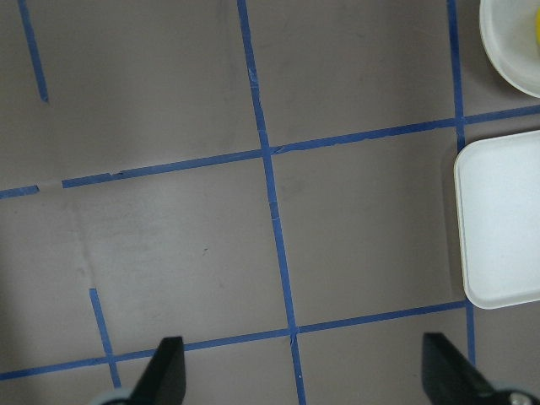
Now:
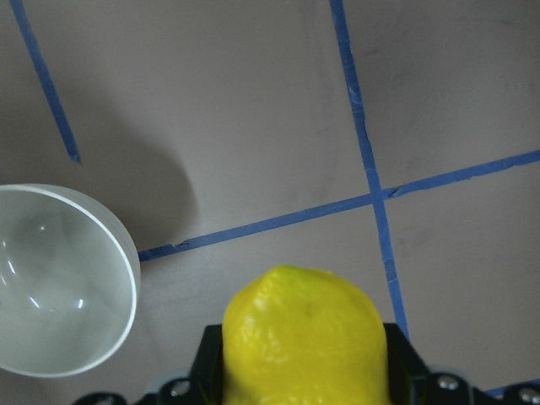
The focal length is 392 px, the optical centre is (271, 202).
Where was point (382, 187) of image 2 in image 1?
[270, 145]
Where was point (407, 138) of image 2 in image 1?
[288, 110]
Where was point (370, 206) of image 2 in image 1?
[261, 158]
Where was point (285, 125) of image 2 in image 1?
[201, 91]
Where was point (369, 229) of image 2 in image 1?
[259, 177]
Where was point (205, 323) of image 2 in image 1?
[130, 243]
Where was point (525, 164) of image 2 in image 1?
[373, 138]
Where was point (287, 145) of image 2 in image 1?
[202, 106]
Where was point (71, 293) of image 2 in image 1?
[27, 205]
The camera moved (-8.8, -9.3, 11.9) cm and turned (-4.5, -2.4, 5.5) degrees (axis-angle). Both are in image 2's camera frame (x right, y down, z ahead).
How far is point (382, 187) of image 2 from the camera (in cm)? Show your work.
Match in image 1: (270, 145)
Lens distortion: small
Corrected for the turn = (270, 145) rotated by (4.5, 2.4, -5.5) degrees = (279, 113)
Disparity in x = 279 - 382 = -103 px
Pixels from centre = 279 - 271 = 8 px
Depth = (focal length · move right - pixels from centre · move ahead) / disparity = (392 · (-8.8) - 8 · 11.9) / (-103) = (-3449.6 - 95.2) / (-103) = -3544.8 / (-103) = 34.4 cm
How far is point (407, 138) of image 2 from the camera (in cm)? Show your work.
Match in image 1: (288, 110)
Lens distortion: small
Corrected for the turn = (288, 110) rotated by (4.5, 2.4, -5.5) degrees = (294, 75)
Disparity in x = 294 - 407 = -113 px
Pixels from centre = 294 - 271 = 23 px
Depth = (focal length · move right - pixels from centre · move ahead) / disparity = (392 · (-8.8) - 23 · 11.9) / (-113) = (-3449.6 - 273.7) / (-113) = -3723.3 / (-113) = 32.9 cm
